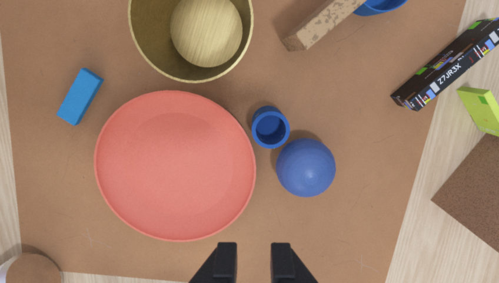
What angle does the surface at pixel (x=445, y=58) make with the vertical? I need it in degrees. 0
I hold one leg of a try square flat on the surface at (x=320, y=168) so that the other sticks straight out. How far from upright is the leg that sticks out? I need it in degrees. 24
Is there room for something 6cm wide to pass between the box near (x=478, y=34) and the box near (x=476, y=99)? no
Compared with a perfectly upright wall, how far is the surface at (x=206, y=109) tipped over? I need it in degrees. 62
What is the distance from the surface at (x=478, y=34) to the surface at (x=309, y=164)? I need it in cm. 19
